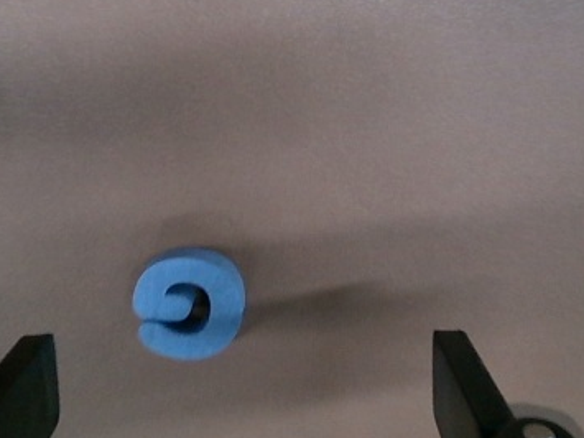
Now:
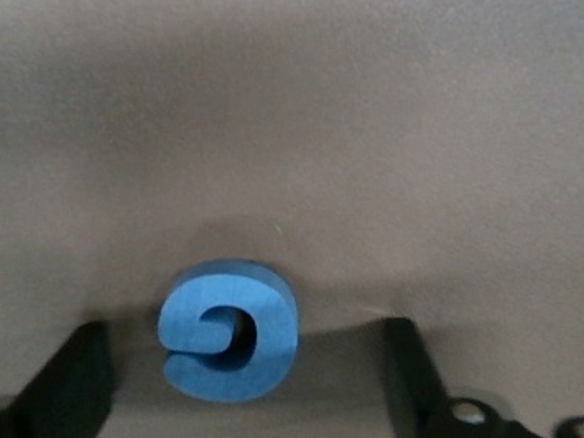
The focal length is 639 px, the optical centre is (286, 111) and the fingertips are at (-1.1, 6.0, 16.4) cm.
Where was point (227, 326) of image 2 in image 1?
[187, 298]
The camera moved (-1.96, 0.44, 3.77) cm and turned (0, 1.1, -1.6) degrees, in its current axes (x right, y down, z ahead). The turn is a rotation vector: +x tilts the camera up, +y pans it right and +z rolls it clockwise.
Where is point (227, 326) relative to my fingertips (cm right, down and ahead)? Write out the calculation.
Same point in image 1: (187, 298)
Lens distortion: small
Corrected for the turn = (187, 298) rotated by (0, -1.1, 1.6) degrees = (169, 296)
Parallax in x = 169 - 227 = -58 px
Pixels from centre = 169 - 286 = -117 px
Depth = (focal length × move right - pixels from centre × move ahead) / parallax = (639 × (-1.96) - (-117) × 3.77) / (-58) = (-1252.44 - (-441.09)) / (-58) = -811.35 / (-58) = 14.0 cm
Right of the camera = (x - centre x) × depth / focal length = (227 - 286) × 14.0 / 639 = -1.3 cm
Down from the camera = (y - centre y) × depth / focal length = (326 - 111) × 14.0 / 639 = 4.7 cm
From the fingertips = (right, down, depth) - fingertips = (-1.3, 4.7, 14.0) - (-1.1, 6.0, 16.4) = (-0.2, -1.3, -2.4) cm
Between the fingers? maybe
